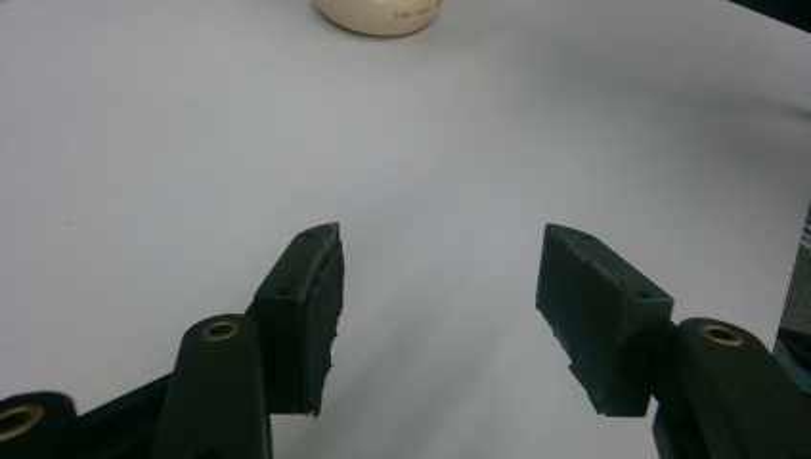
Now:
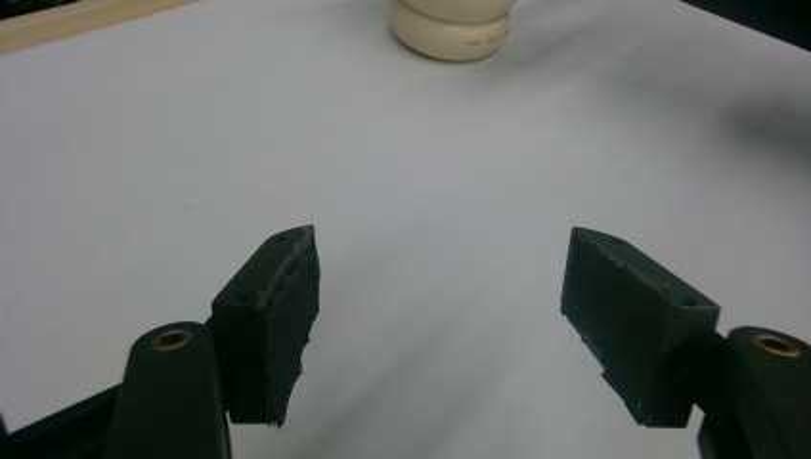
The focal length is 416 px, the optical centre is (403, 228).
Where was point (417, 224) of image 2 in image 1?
[341, 223]
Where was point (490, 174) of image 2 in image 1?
[423, 162]
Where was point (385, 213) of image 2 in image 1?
[305, 213]
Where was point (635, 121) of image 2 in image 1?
[581, 93]
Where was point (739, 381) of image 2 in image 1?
on the gripper
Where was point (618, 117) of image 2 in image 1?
[563, 90]
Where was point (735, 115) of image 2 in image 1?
[682, 82]
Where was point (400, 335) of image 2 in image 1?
hidden
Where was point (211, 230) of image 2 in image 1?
[103, 247]
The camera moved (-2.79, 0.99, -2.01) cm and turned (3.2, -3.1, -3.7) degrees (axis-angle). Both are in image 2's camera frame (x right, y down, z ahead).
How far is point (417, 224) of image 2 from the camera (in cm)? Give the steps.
In image 1: (341, 223)
Lens distortion: small
With the camera's turn undone = (341, 223) rotated by (-3.2, 3.1, 3.7) degrees = (364, 243)
Shift in x = 364 − 417 = -53 px
Pixels from centre = 364 − 403 = -39 px
Depth = (focal length × move right − pixels from centre × move ahead) ÷ shift = (416 × (-2.79) − (-39) × (-2.01)) ÷ (-53) = (-1160.64 − 78.39) ÷ (-53) = -1239.03 ÷ (-53) = 23.4 cm
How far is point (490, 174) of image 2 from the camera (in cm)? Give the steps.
In image 1: (423, 162)
Lens distortion: small
With the camera's turn undone = (423, 162) rotated by (-3.2, 3.1, 3.7) degrees = (449, 188)
Shift in x = 449 − 490 = -41 px
Pixels from centre = 449 − 403 = 46 px
Depth = (focal length × move right − pixels from centre × move ahead) ÷ shift = (416 × (-2.79) − 46 × (-2.01)) ÷ (-41) = (-1160.64 − (-92.46)) ÷ (-41) = -1068.18 ÷ (-41) = 26.1 cm
